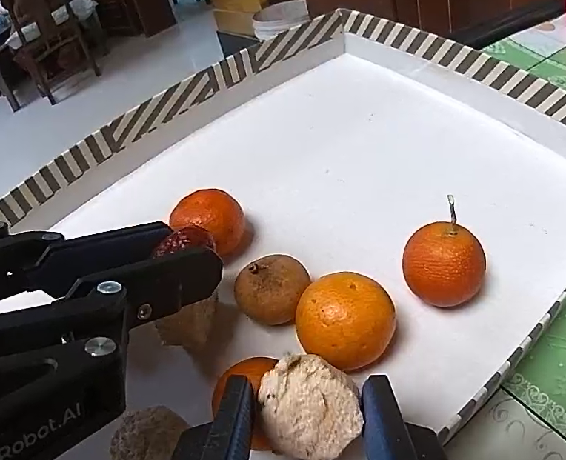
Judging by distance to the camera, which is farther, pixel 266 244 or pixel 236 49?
pixel 236 49

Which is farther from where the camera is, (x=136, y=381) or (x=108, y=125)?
(x=108, y=125)

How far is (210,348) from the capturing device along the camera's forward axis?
0.572 ft

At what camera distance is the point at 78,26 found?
272.9cm

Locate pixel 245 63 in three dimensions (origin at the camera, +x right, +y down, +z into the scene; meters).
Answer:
(-0.024, -0.105, 0.274)

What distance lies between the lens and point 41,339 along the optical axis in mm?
96

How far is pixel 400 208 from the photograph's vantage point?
20.8cm

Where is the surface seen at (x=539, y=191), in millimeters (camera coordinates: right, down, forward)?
(125, -21, 199)

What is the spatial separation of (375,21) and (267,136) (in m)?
0.111

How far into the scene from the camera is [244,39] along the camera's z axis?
211.7 centimetres

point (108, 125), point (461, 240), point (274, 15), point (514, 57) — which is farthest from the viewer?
point (274, 15)

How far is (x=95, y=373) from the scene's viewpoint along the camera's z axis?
8.6 cm

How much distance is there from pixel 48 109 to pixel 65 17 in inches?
25.50

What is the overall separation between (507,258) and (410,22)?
1.378 m

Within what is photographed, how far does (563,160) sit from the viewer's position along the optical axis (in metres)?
0.207

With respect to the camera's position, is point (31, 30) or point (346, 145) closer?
point (346, 145)

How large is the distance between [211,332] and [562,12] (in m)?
0.475

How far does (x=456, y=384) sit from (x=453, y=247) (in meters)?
0.048

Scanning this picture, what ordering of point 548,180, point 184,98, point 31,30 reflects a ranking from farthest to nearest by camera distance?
point 31,30 → point 184,98 → point 548,180

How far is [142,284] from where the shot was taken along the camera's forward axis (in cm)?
13.1

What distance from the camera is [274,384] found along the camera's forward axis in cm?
11.6

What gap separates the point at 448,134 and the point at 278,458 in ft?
0.618

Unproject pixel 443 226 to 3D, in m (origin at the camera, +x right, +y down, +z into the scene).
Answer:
(0.059, -0.002, 0.160)
